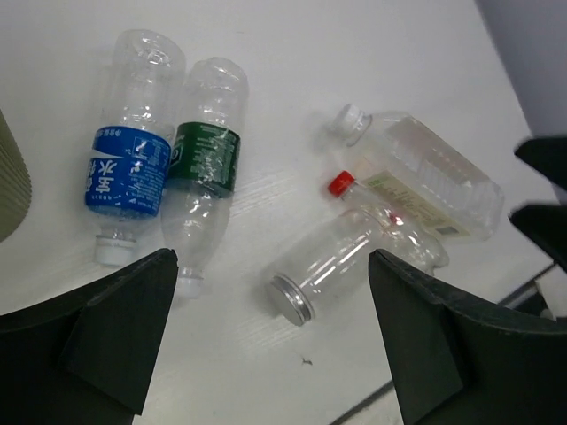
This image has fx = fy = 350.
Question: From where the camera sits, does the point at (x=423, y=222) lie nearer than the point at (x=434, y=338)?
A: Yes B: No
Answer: B

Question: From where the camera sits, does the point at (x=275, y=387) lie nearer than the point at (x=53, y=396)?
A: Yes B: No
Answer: B

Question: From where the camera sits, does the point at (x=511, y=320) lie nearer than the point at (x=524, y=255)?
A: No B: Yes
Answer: B

